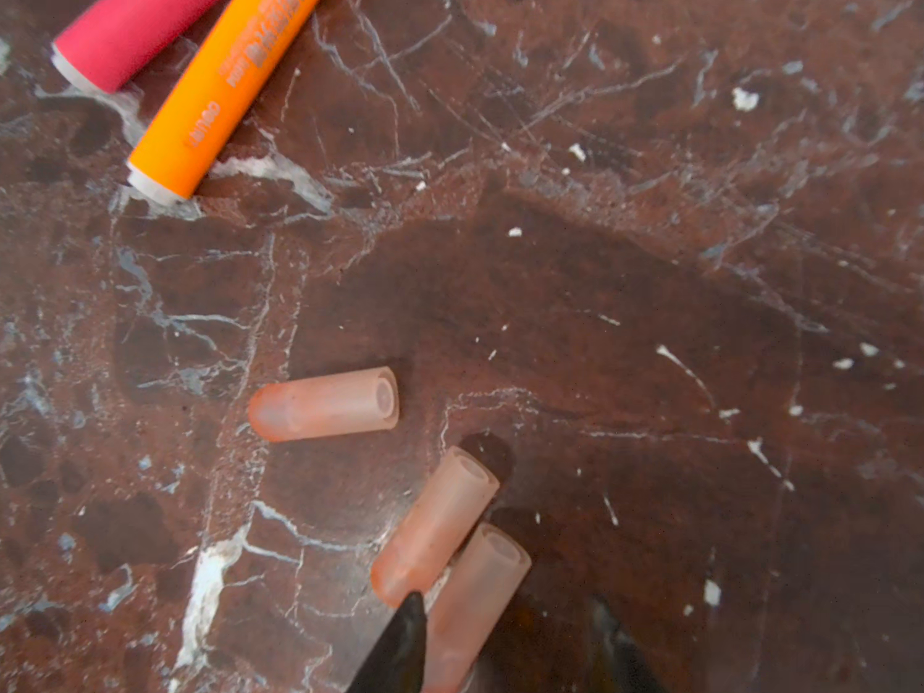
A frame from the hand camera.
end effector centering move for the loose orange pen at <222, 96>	Left 7.9 centimetres, then up 10.1 centimetres.
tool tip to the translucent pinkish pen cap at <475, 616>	0.9 centimetres.
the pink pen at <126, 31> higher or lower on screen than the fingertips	Higher.
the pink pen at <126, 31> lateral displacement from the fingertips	Left 11.3 centimetres.
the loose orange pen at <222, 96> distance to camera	12.2 centimetres.
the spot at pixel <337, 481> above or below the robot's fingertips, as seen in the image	Above.
